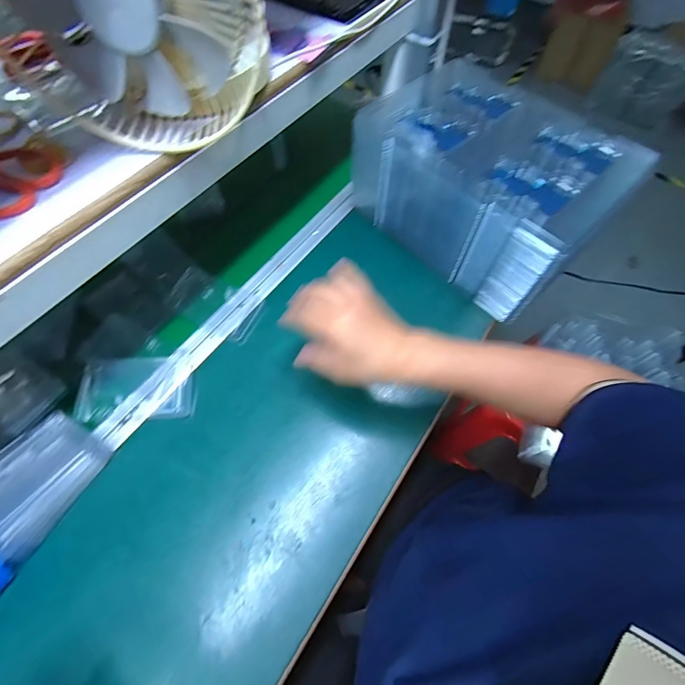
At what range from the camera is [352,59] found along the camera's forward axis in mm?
473

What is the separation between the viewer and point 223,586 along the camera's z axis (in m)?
0.370

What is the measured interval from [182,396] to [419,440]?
0.990 feet

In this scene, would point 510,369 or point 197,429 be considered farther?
point 197,429

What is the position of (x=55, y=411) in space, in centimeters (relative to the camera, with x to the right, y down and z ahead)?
(-33.7, 8.1, 41.6)

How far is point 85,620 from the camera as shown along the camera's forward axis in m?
0.357

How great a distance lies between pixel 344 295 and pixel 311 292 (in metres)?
0.037

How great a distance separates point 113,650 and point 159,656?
47mm

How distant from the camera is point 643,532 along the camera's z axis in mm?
181

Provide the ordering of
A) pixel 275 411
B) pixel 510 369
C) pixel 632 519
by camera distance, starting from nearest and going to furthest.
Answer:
pixel 632 519 → pixel 510 369 → pixel 275 411

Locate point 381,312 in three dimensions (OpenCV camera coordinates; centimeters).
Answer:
(4.1, -3.1, 36.7)

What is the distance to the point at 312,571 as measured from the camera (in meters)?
0.375

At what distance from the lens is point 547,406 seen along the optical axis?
344mm

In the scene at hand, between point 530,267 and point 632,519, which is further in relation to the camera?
point 530,267

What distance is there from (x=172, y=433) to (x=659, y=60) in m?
2.644

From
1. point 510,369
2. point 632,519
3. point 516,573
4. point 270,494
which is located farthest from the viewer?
point 270,494

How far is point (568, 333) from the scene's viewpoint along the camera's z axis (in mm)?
717

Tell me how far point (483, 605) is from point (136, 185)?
0.431 meters

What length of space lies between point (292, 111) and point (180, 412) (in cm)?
39.4

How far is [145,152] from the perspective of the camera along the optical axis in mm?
332

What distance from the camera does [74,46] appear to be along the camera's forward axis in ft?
0.942

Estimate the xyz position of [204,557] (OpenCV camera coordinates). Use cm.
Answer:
(-14.8, 23.1, 38.1)
